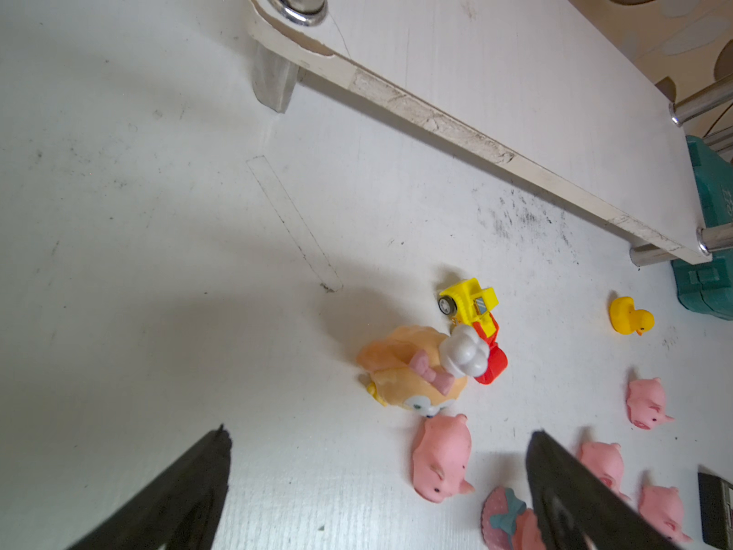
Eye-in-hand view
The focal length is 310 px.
Operator: Kindly provide the distance between the orange animal at (408, 376) and the spot at (15, 58). Report lengths in cm.
Robot: 22.8 centimeters
Operator: Kindly provide the distance between the spot at (180, 169) and the spot at (200, 513). Report lengths in cm.
Robot: 15.0 centimeters
Operator: Kindly provide the distance between the spot at (355, 278) and the spot at (303, 109). Report lengths in cm.
Robot: 11.2 centimeters
Operator: Kindly provide the distance between the spot at (276, 532) and the spot at (710, 461). Report lengths in cm.
Robot: 52.8 centimeters
